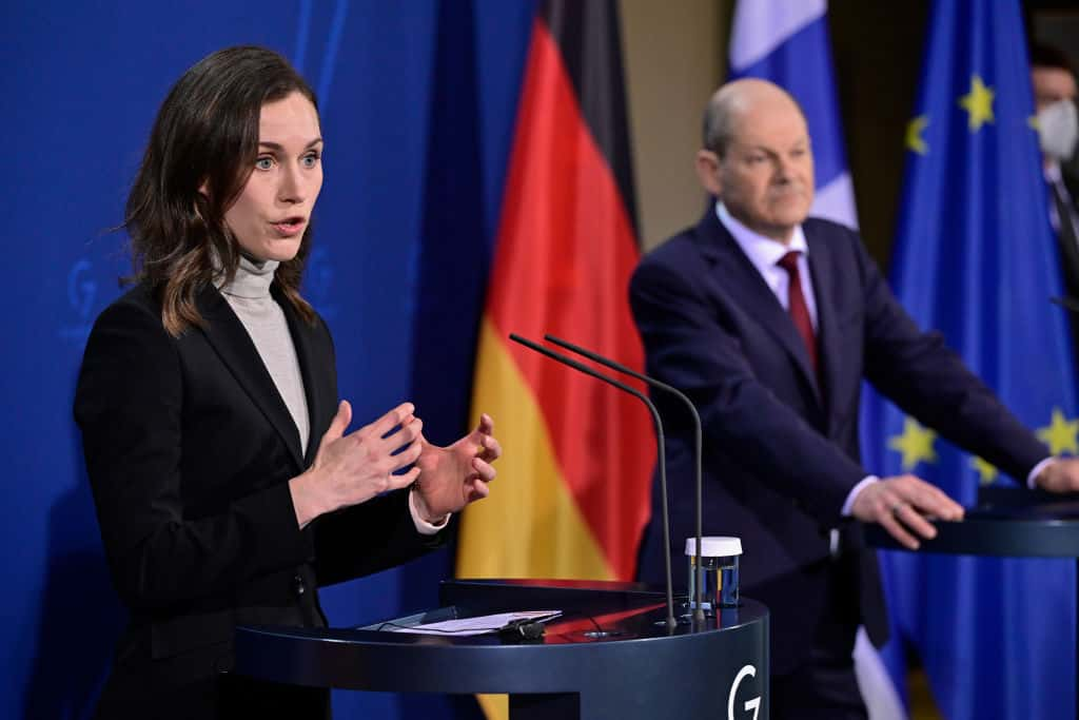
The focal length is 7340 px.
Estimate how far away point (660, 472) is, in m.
7.590
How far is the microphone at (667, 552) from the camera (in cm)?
762.6
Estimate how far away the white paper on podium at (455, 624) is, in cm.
759.8
